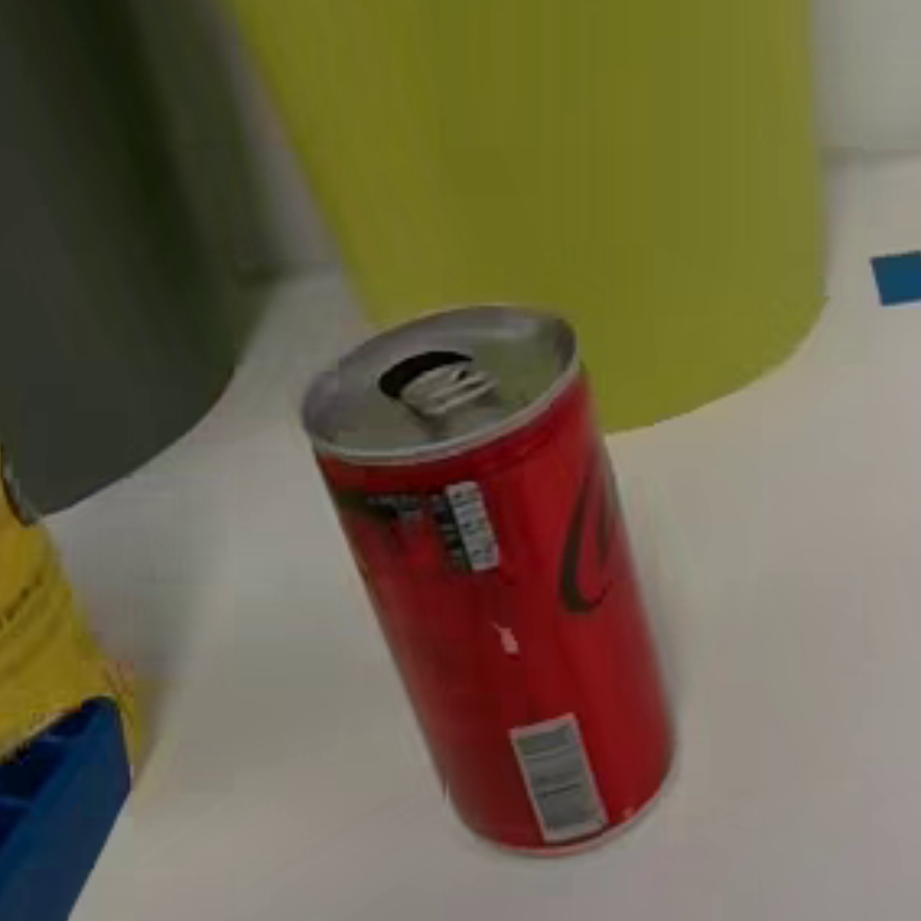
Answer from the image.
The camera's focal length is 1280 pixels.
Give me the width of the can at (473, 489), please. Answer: 2 inches
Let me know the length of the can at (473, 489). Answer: 4 inches
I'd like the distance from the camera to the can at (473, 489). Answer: 9 inches
